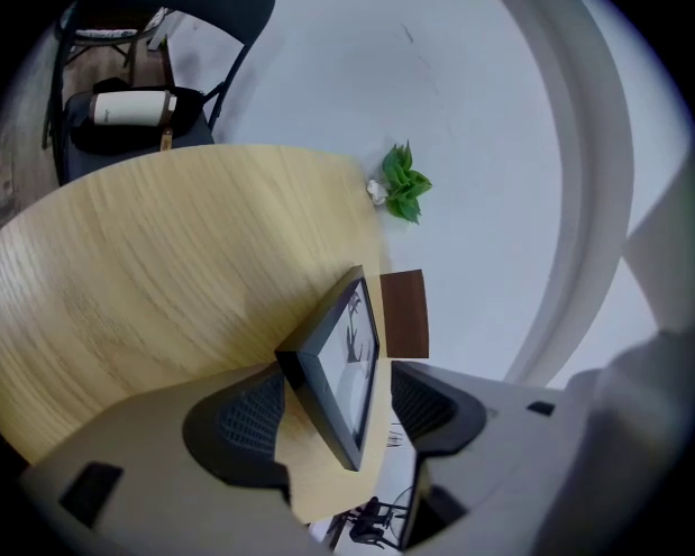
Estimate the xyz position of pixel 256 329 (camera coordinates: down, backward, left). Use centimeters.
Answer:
(3.6, -10.6, 6.3)

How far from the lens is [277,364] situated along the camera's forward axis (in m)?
0.084

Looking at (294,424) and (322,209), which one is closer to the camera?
(294,424)

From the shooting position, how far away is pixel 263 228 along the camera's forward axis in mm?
121

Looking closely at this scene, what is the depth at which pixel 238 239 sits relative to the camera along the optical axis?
102mm

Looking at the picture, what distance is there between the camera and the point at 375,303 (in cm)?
35.5

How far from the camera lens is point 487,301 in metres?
0.537

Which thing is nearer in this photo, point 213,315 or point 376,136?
point 213,315

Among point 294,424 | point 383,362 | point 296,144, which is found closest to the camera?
point 294,424

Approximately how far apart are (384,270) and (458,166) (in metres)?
0.353

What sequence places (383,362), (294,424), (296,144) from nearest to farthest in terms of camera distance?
(294,424)
(383,362)
(296,144)

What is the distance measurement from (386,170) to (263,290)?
16.77 inches

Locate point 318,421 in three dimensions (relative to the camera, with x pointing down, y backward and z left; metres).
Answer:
(0.092, -0.088, 0.018)

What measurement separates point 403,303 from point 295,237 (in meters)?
0.302

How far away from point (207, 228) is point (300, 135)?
1.745 ft

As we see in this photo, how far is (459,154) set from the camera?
13.51 inches

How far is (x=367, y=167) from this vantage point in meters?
0.430

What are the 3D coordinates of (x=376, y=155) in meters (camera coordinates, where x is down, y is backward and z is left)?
(-0.339, -0.408, -0.082)

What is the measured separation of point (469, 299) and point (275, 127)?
90.3 cm

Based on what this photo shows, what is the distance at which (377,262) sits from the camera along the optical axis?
40.7 centimetres

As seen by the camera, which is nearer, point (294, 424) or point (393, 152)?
point (294, 424)

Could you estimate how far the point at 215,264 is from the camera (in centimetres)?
8.6

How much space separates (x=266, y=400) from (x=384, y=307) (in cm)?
35.5
